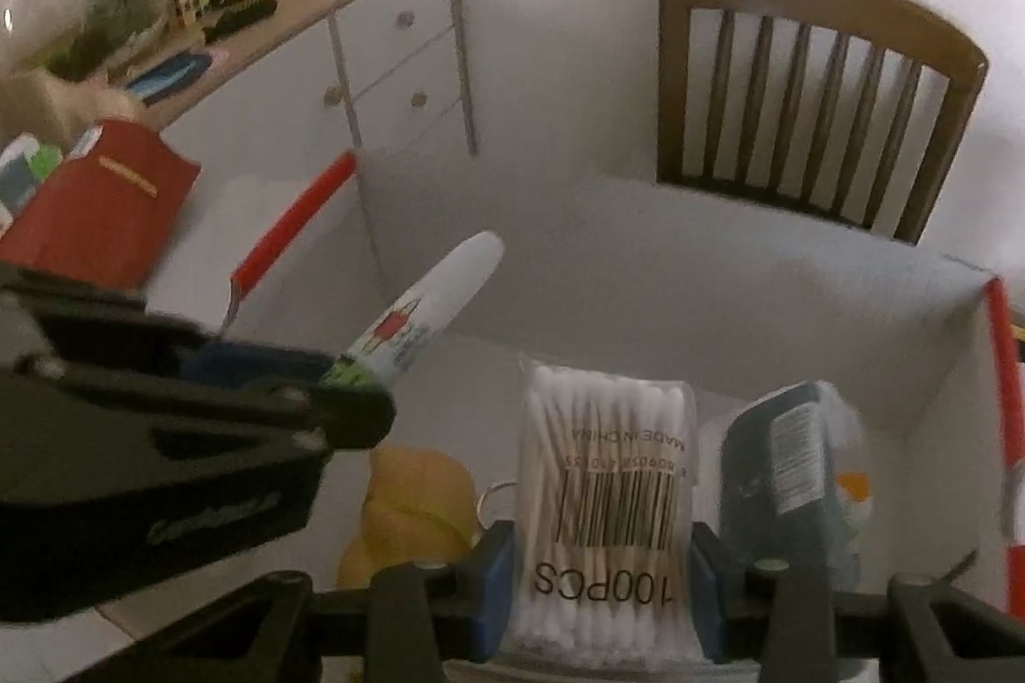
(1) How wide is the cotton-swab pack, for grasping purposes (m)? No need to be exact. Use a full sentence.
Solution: The cotton-swab pack is roughly 0.04 metres across.
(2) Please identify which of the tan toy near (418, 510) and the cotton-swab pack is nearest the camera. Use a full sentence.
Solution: Of the tan toy near (418, 510) and the cotton-swab pack, the one in front from the camera's view is the cotton-swab pack.
